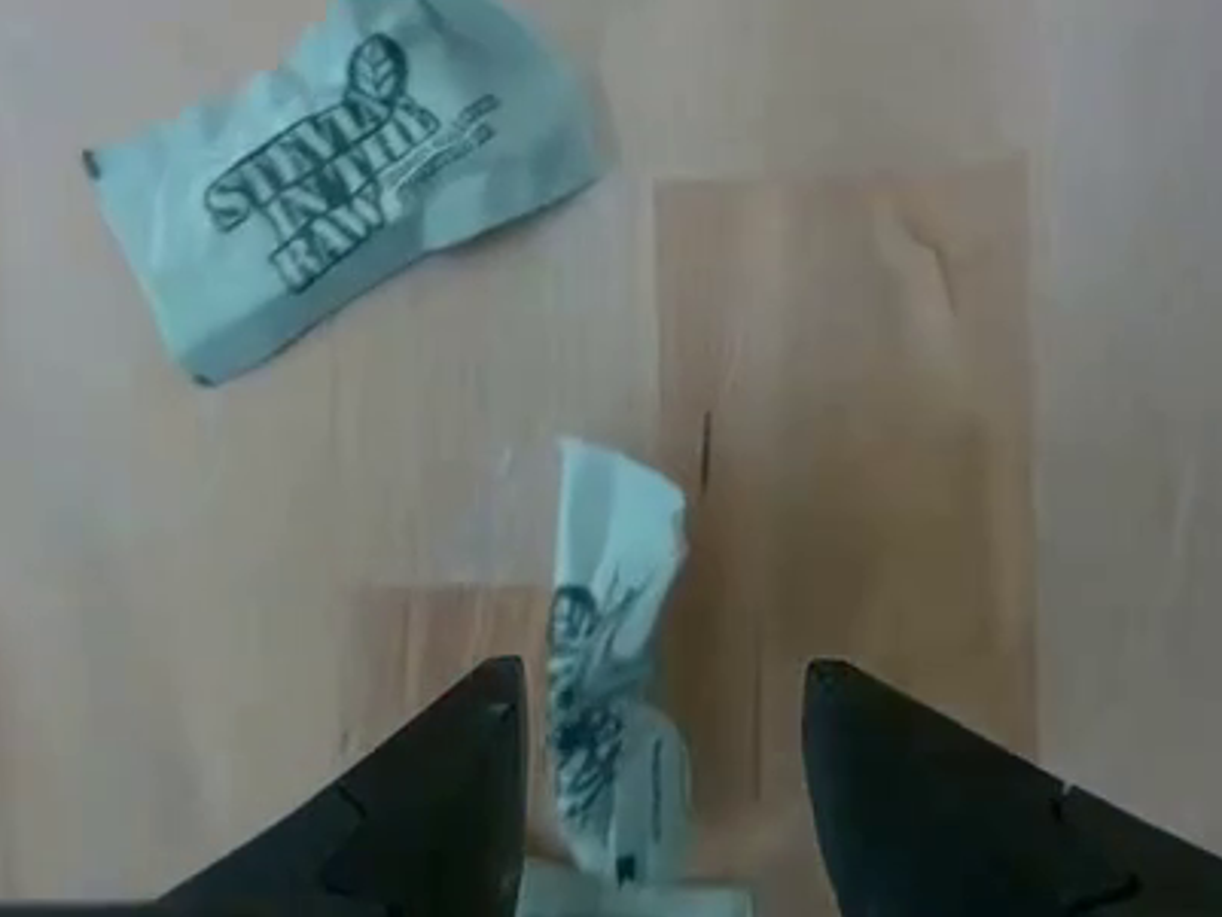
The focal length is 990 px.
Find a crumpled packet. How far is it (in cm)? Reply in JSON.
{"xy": [617, 659], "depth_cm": 11.5}
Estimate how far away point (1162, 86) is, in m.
0.111
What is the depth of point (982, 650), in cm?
11.7
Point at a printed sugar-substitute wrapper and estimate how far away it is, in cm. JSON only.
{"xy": [342, 172], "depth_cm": 11.9}
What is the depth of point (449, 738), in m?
0.084
